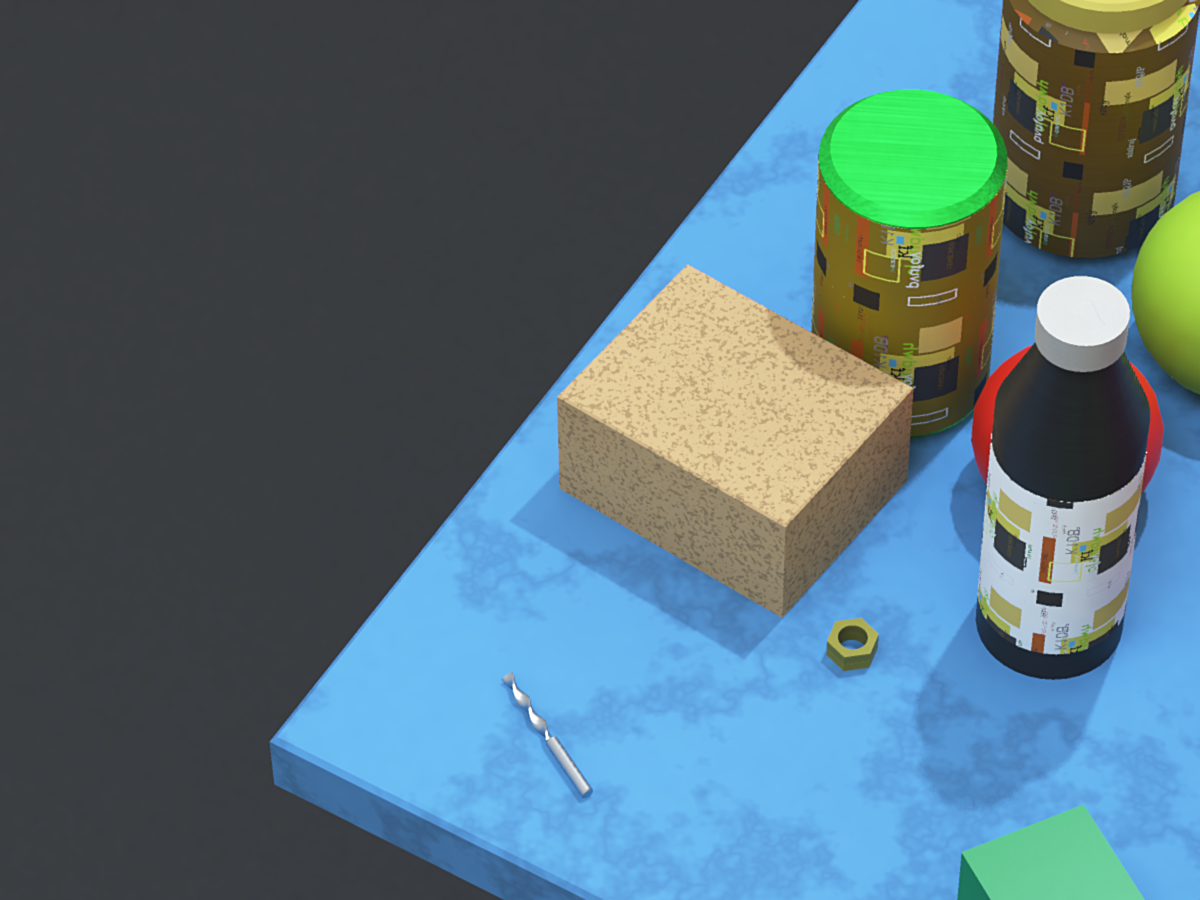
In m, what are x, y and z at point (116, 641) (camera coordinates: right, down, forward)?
(-0.274, 0.108, 2.545)

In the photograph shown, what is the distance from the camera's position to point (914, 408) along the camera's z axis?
162.2 cm

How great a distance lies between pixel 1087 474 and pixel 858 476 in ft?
0.402

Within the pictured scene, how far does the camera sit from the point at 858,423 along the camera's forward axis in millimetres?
1576

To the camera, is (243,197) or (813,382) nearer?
(813,382)

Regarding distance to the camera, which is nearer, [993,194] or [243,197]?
[993,194]

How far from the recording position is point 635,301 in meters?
1.684

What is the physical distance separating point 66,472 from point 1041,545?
1.202 meters

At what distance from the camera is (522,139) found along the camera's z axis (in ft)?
9.153

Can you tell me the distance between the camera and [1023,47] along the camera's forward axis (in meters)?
1.623

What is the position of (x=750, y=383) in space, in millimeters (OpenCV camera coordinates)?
(53, -24, 1588)

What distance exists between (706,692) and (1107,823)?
0.147 meters

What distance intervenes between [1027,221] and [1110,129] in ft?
0.211

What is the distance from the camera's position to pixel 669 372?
159.2 cm

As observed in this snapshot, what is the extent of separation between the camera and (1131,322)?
1675mm

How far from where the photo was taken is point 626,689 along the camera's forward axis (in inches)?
61.79

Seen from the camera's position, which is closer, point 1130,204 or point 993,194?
point 993,194
